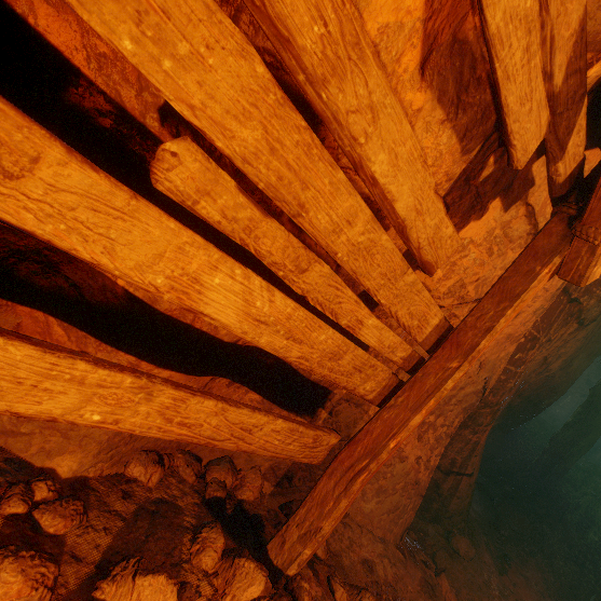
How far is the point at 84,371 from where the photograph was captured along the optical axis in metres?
1.11

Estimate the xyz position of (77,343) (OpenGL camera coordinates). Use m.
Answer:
(-1.14, -0.22, -1.81)

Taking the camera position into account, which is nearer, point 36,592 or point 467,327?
point 36,592

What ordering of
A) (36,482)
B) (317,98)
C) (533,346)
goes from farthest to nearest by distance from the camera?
(533,346), (36,482), (317,98)

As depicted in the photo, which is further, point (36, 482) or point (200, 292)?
point (36, 482)

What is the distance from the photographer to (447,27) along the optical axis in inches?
59.7

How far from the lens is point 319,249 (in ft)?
6.33

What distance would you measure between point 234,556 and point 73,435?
115 centimetres

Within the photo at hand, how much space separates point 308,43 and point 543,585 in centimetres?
650

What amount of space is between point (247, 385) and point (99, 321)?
1.20 meters

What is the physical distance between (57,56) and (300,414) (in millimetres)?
2561

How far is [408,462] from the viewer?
350 centimetres

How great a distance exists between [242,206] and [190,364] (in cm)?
128

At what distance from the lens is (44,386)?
1068 mm

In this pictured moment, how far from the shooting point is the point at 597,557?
17.1 ft

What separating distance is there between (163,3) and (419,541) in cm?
534

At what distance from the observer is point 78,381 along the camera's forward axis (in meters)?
1.11

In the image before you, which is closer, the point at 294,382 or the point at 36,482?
the point at 36,482

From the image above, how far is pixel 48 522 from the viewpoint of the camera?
1.64 metres

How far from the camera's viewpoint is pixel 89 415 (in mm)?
1192

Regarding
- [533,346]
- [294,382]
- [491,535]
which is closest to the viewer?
[294,382]

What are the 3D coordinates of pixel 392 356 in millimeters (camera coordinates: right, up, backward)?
(561, -343, -2069)

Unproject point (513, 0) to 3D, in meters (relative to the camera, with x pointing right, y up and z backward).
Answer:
(0.78, 1.09, -1.26)
